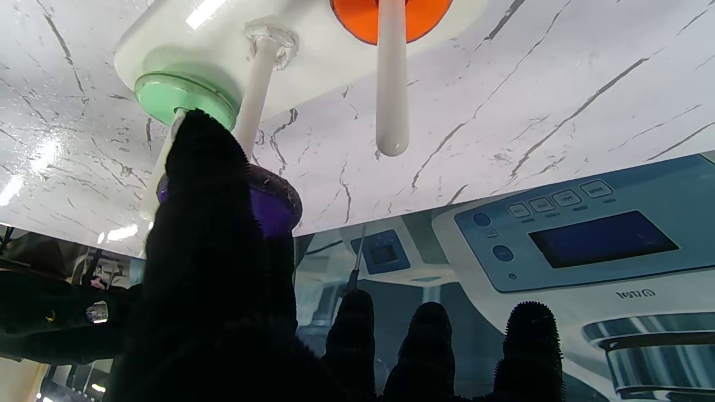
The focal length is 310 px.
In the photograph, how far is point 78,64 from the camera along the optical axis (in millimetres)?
199

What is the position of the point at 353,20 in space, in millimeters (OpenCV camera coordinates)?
(3, -81, 130)

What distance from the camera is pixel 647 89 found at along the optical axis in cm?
17.3

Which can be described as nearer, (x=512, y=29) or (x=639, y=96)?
(x=512, y=29)

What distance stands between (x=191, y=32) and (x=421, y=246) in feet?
1.549

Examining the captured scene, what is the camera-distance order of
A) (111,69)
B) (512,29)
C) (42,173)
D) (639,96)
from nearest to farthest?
(512,29) < (639,96) < (111,69) < (42,173)

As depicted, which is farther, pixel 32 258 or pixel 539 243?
pixel 32 258

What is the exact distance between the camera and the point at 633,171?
409 millimetres

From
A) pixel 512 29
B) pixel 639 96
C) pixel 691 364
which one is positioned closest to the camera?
pixel 512 29

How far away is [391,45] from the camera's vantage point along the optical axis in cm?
10.0

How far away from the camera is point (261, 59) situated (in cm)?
15.3

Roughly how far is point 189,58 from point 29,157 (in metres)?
0.300

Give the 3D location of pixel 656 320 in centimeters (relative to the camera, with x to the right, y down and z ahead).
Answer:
(34.1, 12.1, 33.0)

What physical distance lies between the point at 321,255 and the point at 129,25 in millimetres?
569

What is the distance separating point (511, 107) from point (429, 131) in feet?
0.180

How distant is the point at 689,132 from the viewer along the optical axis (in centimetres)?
19.9

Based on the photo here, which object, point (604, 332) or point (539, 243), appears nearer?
point (604, 332)

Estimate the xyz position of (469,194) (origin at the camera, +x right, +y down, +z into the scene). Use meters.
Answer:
(0.123, -0.016, 0.306)

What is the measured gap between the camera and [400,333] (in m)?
0.489

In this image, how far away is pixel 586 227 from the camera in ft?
1.356

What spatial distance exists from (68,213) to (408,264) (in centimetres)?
57.2

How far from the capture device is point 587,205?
425 mm

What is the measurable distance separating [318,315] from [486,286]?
324 mm
